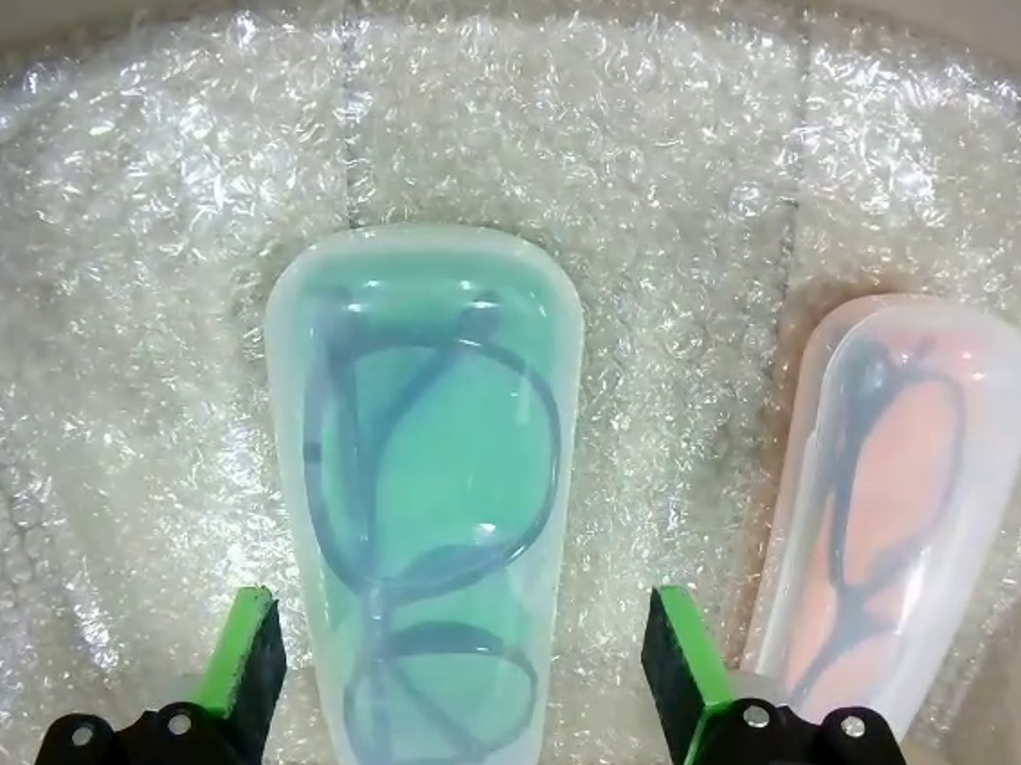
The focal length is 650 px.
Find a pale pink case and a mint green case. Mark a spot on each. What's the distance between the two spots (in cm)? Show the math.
Pale pink case: pixel (888, 499), depth ≈ 13.3 cm
Mint green case: pixel (424, 515), depth ≈ 13.2 cm
Difference across the image ≈ 10.6 cm
Depth difference = 13.3 - 13.2 = 0.1 cm
Distance = sqrt(difference across the image^2 + depth difference^2) = sqrt(10.6^2 + 0.1^2) = 10.6 cm
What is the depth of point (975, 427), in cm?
12.5
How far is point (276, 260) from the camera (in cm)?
13.1
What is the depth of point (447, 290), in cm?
11.8
